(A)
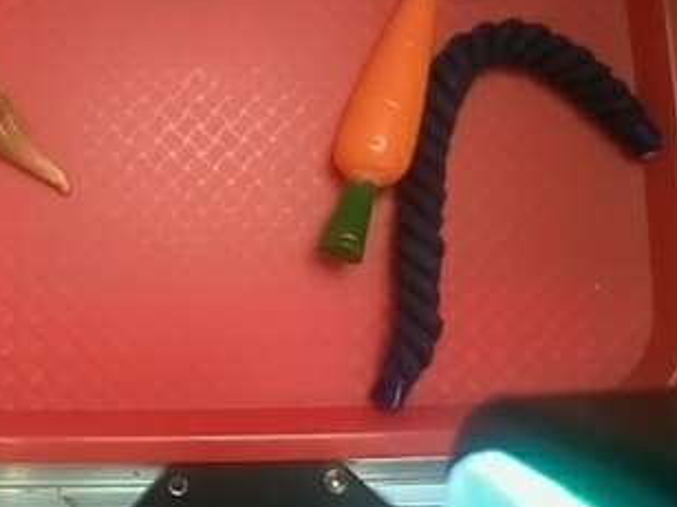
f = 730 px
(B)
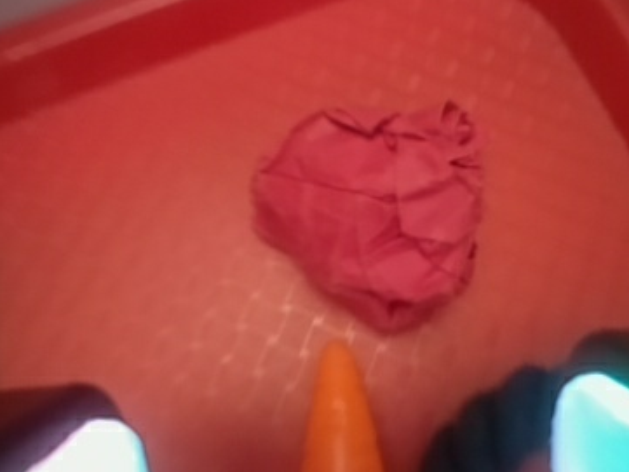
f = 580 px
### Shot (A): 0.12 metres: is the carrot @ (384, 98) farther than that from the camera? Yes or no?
Yes.

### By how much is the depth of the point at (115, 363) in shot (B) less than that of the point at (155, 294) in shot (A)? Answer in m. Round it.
0.14

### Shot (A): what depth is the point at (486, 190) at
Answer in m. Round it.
0.32

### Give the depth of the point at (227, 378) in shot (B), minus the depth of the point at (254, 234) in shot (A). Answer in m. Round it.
-0.16

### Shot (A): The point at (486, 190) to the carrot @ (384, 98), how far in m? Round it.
0.06

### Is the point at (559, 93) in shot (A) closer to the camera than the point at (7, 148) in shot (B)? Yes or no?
No.

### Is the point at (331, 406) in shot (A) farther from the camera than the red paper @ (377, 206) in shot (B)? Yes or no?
Yes.

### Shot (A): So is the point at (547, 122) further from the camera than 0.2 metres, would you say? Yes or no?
Yes.

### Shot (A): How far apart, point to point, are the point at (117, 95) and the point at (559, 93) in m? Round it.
0.19

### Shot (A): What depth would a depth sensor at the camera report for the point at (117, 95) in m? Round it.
0.29

